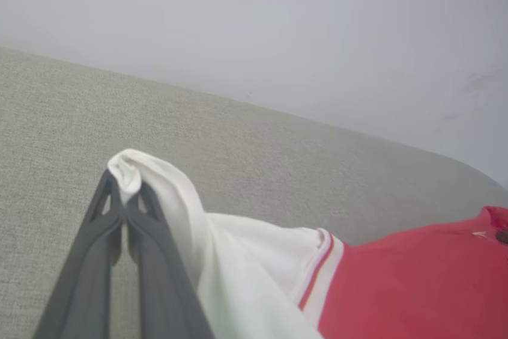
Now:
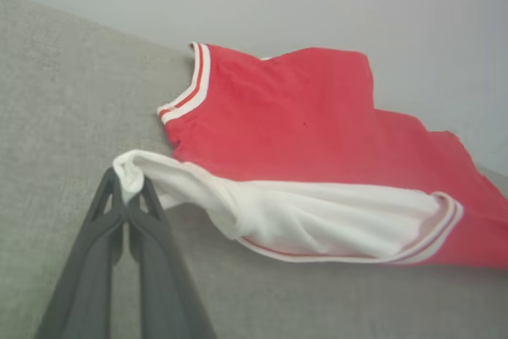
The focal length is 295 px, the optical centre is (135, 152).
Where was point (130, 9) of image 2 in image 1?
[69, 42]
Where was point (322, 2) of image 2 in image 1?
[227, 20]
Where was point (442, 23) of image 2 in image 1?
[334, 26]
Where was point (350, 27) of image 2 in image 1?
[257, 39]
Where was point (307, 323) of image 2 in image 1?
hidden
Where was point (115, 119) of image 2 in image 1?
[25, 119]
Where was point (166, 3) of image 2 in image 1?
[99, 34]
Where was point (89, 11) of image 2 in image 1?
[36, 46]
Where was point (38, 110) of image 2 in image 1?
out of view
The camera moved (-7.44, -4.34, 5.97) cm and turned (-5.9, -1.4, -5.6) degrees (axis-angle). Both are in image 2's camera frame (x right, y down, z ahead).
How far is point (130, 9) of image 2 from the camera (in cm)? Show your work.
Same point in image 1: (69, 42)
Lens distortion: small
With the camera's turn undone = (69, 42) rotated by (5.9, 1.4, 5.6) degrees = (87, 1)
Disparity in x = 87 - 130 = -43 px
Pixels from centre = 87 - 135 = -48 px
Depth = (focal length * move right - pixels from centre * move ahead) / disparity = (295 * (-7.44) - (-48) * 5.97) / (-43) = (-2194.8 - (-286.56)) / (-43) = -1908.24 / (-43) = 44.4 cm
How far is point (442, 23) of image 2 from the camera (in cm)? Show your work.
Same point in image 1: (334, 26)
Lens distortion: too large to triangulate
Depth by eye: about 41.1 cm
